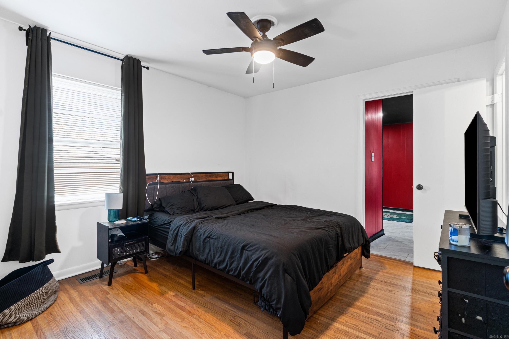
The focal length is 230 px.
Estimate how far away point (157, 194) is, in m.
2.733
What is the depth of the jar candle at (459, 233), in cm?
117.0
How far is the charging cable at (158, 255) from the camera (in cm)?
290.2
